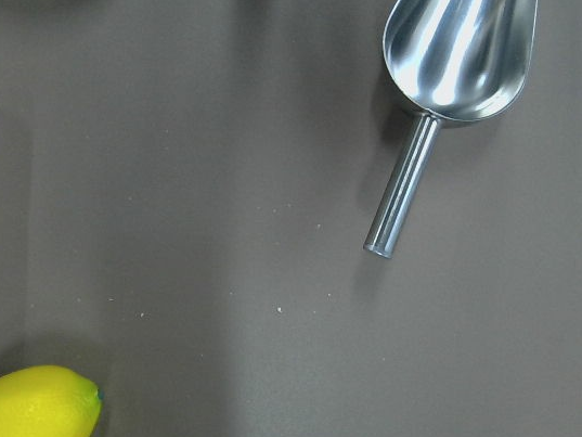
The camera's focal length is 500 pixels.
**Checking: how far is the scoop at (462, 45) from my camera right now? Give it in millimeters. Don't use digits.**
three hundred thirty-nine millimetres

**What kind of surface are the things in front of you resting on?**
A plain grey surface with a few specks

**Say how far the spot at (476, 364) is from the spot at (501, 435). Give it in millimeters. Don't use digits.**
fifty-seven millimetres

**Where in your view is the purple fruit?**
The fruit is yellow, not purple; it's at the bottom left

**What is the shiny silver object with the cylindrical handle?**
A metal scoop

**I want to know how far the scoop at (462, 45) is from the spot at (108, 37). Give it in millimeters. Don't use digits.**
two hundred forty-eight millimetres

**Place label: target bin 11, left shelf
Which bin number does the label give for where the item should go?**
Bin 11

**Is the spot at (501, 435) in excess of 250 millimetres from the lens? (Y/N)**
Y

